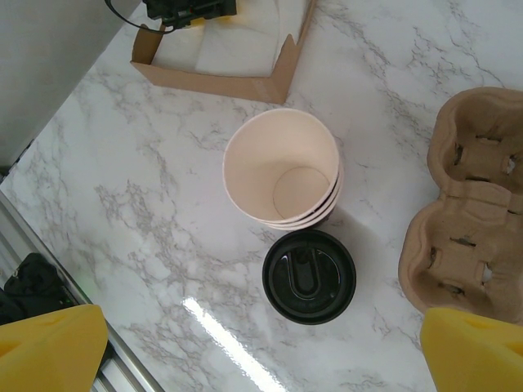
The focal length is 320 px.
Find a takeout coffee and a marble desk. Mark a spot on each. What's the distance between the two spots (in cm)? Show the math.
Takeout coffee: at (310, 277), depth ≈ 29.1 cm
Marble desk: at (147, 212), depth ≈ 42.6 cm
Gap across the image ≈ 20.2 cm
Depth gap = 42.6 − 29.1 = 13.5 cm
Total distance = √(gap across the image² + depth gap²) = √(20.2² + 13.5²) = 24.3 cm
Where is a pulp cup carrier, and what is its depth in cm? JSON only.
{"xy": [479, 203], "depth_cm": 27.2}
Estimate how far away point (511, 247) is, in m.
0.275
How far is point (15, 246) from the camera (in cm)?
47.9
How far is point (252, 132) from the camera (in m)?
0.257
